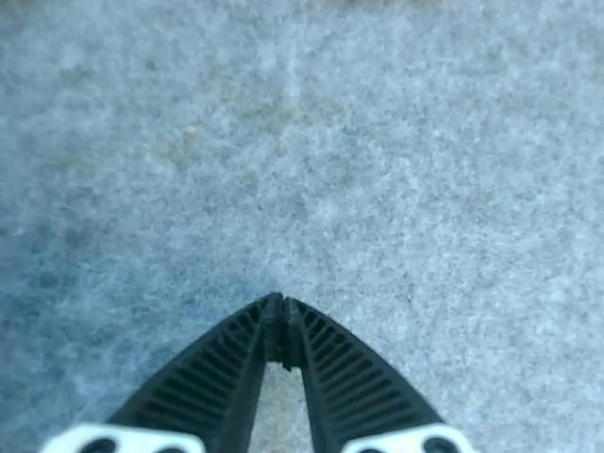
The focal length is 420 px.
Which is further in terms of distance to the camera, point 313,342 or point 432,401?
point 432,401

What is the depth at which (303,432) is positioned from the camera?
12.4 cm

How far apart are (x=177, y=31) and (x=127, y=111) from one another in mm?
28

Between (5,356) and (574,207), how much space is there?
178mm

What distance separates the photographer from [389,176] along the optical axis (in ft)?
0.439

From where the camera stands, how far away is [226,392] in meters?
0.089

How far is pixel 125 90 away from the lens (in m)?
0.124

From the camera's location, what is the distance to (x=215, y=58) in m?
0.128

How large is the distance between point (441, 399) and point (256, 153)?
0.309 ft

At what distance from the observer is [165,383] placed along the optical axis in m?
0.087

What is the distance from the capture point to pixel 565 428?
0.135 metres

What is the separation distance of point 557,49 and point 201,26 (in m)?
0.116

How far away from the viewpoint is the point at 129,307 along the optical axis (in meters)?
0.122

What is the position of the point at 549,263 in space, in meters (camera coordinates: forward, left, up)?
(0.138, -0.077, -0.012)

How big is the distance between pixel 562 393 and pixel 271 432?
0.303 ft

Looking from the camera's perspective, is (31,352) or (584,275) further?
(584,275)

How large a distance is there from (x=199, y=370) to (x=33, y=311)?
0.193ft

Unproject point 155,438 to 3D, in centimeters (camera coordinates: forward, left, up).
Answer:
(7.2, 2.7, -3.6)

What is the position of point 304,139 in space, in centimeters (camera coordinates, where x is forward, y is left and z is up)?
(13.1, 0.3, 2.7)

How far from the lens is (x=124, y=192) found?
0.405 ft
